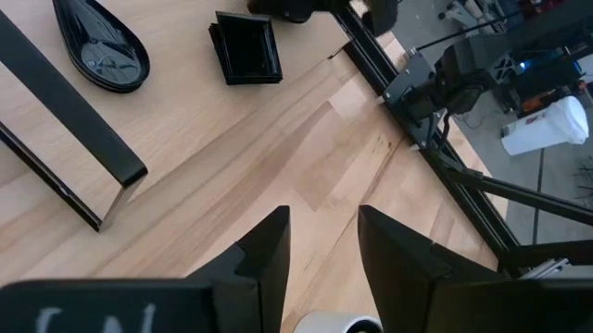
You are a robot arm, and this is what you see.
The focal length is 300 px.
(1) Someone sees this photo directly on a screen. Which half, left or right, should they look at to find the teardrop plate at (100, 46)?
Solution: left
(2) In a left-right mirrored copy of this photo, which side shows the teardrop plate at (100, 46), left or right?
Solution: right
